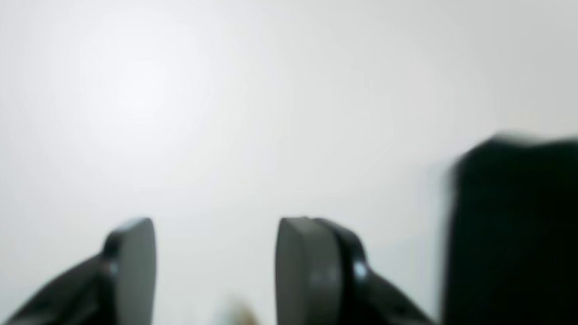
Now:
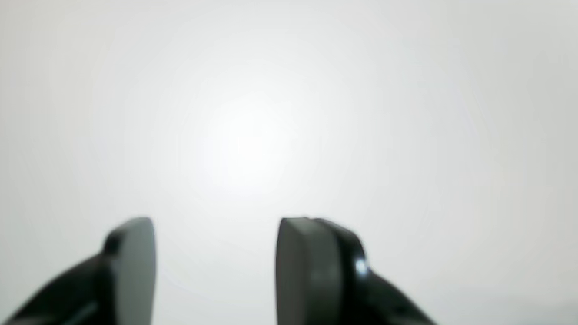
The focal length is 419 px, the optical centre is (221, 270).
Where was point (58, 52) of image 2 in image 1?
out of view
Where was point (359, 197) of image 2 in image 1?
[124, 60]
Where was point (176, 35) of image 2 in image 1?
out of view
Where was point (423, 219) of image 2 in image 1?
[221, 77]
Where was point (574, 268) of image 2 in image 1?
[425, 112]
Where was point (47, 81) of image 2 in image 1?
out of view
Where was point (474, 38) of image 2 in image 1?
out of view
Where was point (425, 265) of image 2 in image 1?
[231, 140]
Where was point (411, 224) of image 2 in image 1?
[205, 88]
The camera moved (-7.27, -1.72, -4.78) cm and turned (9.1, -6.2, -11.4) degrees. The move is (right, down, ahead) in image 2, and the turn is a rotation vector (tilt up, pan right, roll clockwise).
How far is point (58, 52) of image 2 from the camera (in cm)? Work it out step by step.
Match in image 1: out of view, so can't triangulate
Estimated depth ≈ 19.8 cm
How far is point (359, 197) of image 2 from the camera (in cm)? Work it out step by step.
Match in image 1: (124, 60)
Lens distortion: small
Corrected for the turn = (124, 60) rotated by (-9.1, 6.2, 11.4) degrees = (209, 130)
Disparity in x = 209 - 359 = -150 px
Pixels from centre = 209 - 221 = -12 px
Depth = (focal length · move right - pixels from centre · move ahead) / disparity = (419 · (-7.27) - (-12) · (-4.78)) / (-150) = (-3046.13 - 57.36) / (-150) = -3103.49 / (-150) = 20.7 cm
